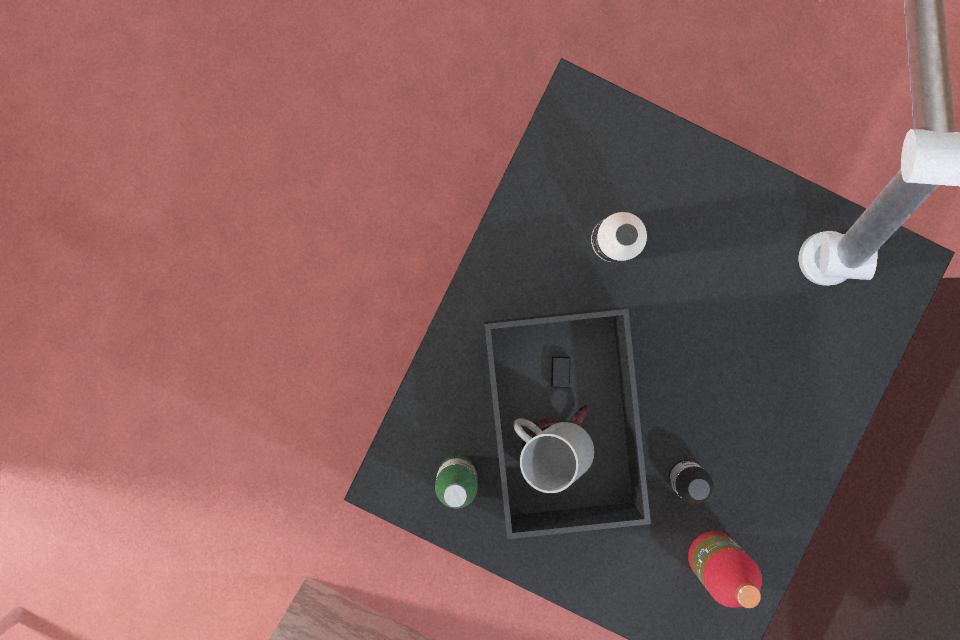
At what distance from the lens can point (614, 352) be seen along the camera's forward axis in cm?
228.5

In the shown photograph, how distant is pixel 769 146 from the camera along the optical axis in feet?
9.502

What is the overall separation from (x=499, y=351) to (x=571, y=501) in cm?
24.9

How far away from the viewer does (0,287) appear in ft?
9.516

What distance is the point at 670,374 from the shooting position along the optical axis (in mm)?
2289

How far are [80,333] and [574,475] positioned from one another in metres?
1.217

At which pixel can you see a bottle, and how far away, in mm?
[619,237], 2083 mm

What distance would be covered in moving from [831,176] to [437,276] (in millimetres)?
769

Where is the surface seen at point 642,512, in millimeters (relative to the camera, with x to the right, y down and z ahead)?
(228, 270, 2146)

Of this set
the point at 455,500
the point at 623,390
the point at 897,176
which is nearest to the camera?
the point at 897,176

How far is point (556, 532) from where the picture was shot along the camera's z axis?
6.964ft

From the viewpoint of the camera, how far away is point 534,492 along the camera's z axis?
2289 millimetres

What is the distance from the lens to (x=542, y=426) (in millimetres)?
2194

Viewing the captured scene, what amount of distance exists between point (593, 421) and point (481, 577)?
2.394 ft

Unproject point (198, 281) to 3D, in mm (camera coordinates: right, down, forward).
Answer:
(-533, -73, 2901)

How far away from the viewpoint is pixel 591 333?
89.94 inches

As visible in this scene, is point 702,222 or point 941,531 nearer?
point 941,531

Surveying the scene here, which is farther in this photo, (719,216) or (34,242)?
(34,242)
